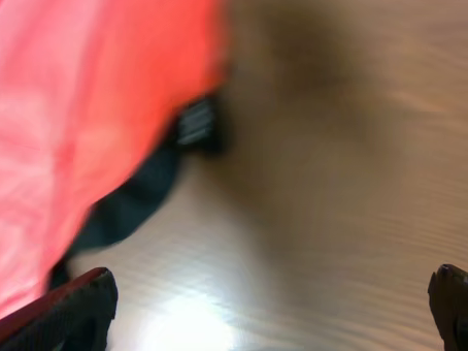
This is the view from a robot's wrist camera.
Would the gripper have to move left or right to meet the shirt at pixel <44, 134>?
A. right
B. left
B
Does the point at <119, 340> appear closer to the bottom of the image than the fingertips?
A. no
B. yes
B
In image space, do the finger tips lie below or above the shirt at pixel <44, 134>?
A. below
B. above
A
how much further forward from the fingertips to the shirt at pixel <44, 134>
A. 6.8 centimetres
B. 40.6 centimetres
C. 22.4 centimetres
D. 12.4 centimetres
D
